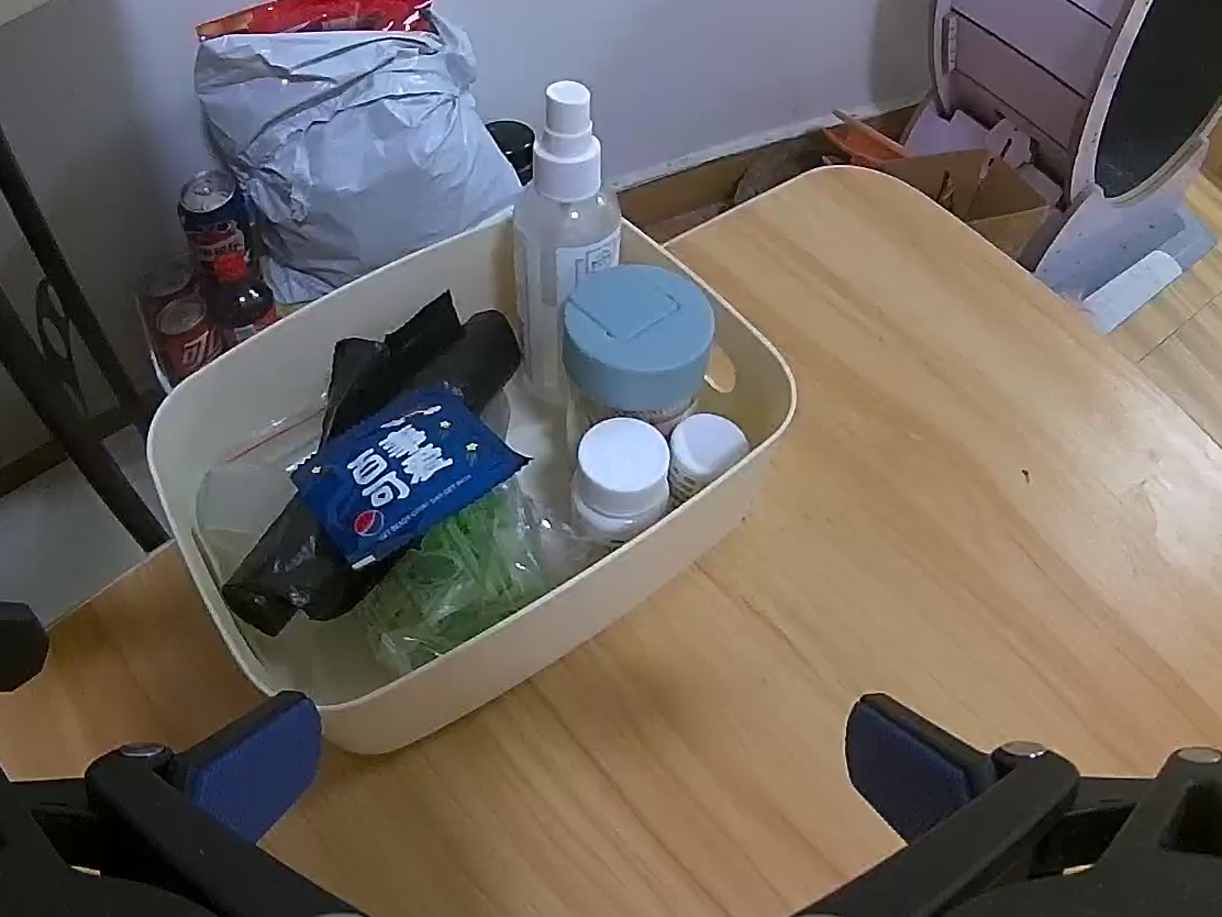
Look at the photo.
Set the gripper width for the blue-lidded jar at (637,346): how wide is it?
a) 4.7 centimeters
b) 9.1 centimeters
a
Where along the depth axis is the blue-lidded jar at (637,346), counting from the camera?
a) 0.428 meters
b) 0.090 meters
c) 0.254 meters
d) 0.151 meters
c
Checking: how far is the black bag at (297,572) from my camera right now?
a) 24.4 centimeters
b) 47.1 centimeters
a
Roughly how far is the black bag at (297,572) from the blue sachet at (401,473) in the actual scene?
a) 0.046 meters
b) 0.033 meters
a
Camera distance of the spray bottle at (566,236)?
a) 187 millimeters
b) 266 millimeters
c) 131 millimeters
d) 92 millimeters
b
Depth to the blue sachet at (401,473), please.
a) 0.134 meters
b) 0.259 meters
b
